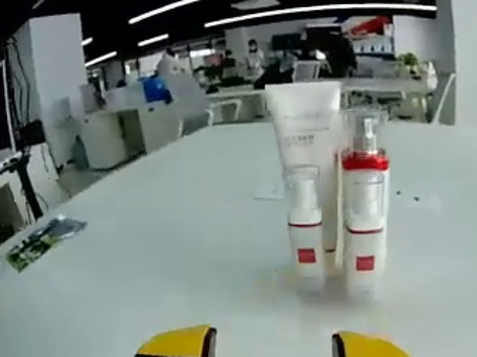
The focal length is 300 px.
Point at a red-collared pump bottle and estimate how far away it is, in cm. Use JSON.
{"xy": [365, 164], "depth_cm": 22.4}
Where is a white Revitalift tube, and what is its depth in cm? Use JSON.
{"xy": [302, 107], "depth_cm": 23.1}
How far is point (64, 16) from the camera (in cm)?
316.6
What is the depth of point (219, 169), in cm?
63.3
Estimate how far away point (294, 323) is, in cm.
24.4
